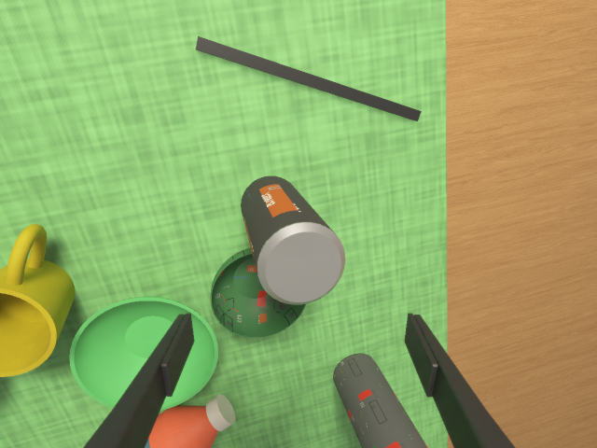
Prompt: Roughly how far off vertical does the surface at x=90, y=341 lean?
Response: roughly 47°

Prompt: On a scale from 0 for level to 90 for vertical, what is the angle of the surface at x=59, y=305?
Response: roughly 83°

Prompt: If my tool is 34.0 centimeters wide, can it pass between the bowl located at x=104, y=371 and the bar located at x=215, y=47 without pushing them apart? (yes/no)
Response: no

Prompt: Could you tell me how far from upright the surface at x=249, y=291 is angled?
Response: roughly 90°

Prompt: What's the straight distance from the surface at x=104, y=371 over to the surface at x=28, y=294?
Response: roughly 11.7 centimeters

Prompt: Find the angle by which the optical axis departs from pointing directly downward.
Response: roughly 23°

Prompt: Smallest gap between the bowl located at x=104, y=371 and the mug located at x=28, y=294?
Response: roughly 1.2 centimeters

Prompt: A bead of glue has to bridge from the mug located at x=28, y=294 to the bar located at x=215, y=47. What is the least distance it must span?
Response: roughly 17.4 centimeters

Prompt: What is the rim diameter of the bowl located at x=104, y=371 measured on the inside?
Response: roughly 11.6 centimeters

